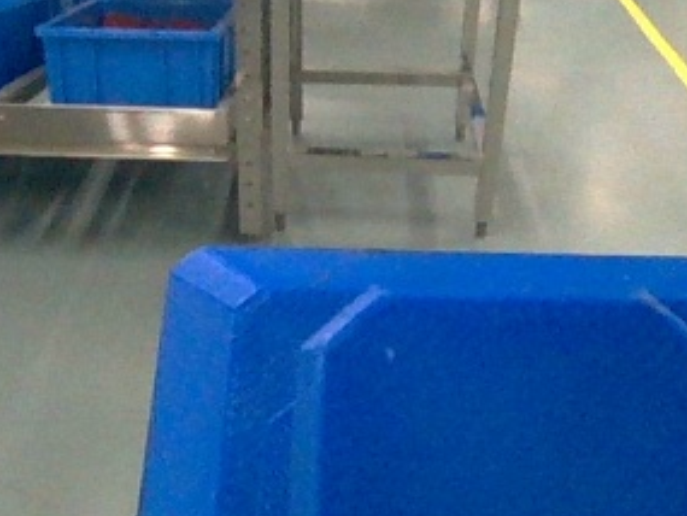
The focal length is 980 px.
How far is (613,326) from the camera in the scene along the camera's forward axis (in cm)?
6.7

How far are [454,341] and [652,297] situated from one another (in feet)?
0.047

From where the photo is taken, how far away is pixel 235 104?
6.637 feet

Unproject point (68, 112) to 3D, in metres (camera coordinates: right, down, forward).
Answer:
(-0.537, -0.285, 1.919)

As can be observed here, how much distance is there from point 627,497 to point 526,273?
1.7 centimetres

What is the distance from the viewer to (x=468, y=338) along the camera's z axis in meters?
0.066

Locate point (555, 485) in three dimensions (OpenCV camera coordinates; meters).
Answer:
(0.014, 0.015, 0.065)

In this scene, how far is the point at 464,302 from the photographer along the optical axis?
2.61 inches

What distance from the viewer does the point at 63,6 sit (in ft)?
7.966

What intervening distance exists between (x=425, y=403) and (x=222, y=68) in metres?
2.000

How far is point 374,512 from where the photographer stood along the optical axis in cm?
6.2

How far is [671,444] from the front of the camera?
65mm

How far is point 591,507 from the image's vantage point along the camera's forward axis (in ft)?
0.213

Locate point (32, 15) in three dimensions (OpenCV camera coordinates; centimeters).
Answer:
(-71.1, -55.5, 224.8)

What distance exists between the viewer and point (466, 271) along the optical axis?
6.8 cm
